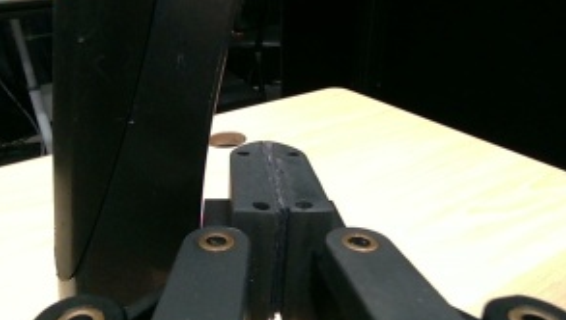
(1) How far is point (302, 278) from where the picture was taken in mm?
Solution: 85
(2) If you measured from the camera, how much farther would point (398, 74) be than point (246, 255) in mm?
Solution: 1370
(3) Estimate, in the real 3D scene, the distance from point (302, 278) to point (398, 74). I need it in mm.
Solution: 1438
(4) Point (172, 236) is how far from the camera in mm?
Solution: 86
(5) Estimate, in the real 3D scene, the distance from point (184, 103) to point (172, 236). I need it in mm.
Solution: 28
(6) Estimate how far from the lens point (198, 106) is. I need it in mm.
Solution: 81
(7) Say the depth of point (184, 103). I need it in mm.
Solution: 80
(8) how about point (339, 186), is it farther than 300 mm from the camera
Solution: Yep.
